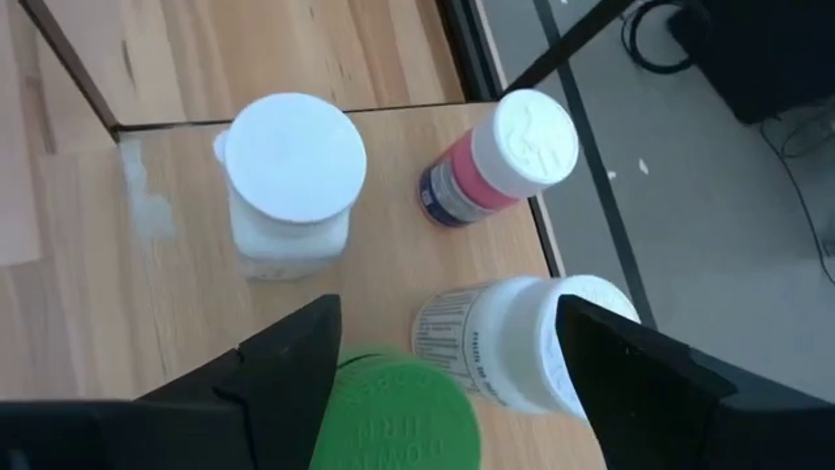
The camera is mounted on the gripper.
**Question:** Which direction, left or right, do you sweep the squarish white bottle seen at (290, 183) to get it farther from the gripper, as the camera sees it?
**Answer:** left

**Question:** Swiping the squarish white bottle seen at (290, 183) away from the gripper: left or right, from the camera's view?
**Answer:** left

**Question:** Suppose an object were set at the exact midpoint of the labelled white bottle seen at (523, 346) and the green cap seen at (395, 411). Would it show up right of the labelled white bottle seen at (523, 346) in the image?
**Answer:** no

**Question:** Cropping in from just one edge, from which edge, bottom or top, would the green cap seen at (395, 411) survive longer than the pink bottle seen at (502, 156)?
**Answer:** top

